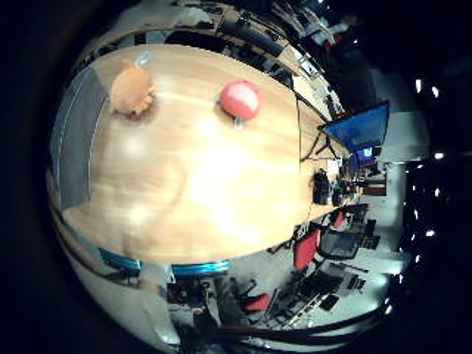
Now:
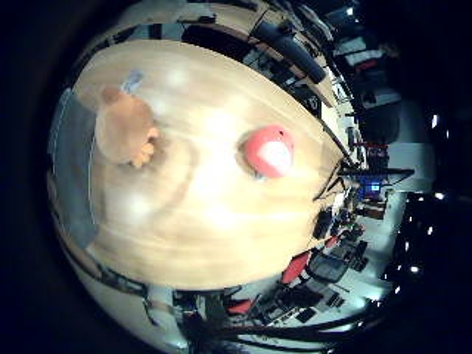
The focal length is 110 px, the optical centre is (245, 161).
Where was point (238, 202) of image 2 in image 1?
[221, 145]
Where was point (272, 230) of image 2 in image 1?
[262, 179]
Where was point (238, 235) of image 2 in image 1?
[226, 180]
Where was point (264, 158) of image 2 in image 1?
[233, 97]
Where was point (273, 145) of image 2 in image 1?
[239, 87]
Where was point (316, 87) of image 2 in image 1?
[278, 60]
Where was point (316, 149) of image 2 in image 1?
[291, 110]
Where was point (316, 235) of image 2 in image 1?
[316, 200]
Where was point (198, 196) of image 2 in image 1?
[185, 139]
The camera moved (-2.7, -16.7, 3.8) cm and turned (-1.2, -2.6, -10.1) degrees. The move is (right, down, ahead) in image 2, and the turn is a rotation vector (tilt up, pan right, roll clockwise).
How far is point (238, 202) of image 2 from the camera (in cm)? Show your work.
In image 1: (221, 145)
Lens distortion: small
Corrected for the turn = (221, 145) rotated by (1.2, 2.6, 10.1) degrees = (229, 139)
Shift in y = 139 - 202 = -63 px
Pixels from centre = 139 - 161 = -22 px
Depth = (focal length * move down - pixels from centre * move ahead) / shift = (110 * (-16.7) - (-22) * 3.8) / (-63) = (-1837 - (-83.6)) / (-63) = -1753.4 / (-63) = 27.8 cm
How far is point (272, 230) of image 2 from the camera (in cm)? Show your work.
In image 1: (262, 179)
Lens distortion: too large to triangulate
Depth ≈ 32.8 cm
